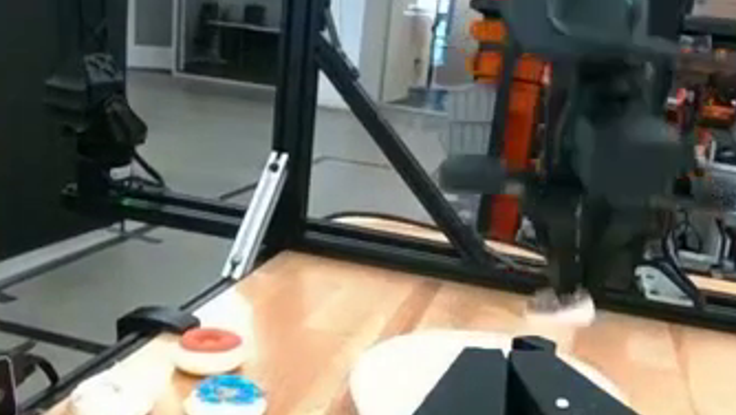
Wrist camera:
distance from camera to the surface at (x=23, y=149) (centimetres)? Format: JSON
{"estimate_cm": 271.4}
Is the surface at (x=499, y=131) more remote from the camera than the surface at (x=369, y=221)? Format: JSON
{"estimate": true}
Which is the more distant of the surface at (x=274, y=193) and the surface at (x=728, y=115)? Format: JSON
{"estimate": "surface at (x=728, y=115)"}
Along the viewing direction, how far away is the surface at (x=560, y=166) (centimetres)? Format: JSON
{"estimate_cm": 40.5}
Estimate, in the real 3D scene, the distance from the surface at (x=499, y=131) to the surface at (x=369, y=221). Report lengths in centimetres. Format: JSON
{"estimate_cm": 177.0}
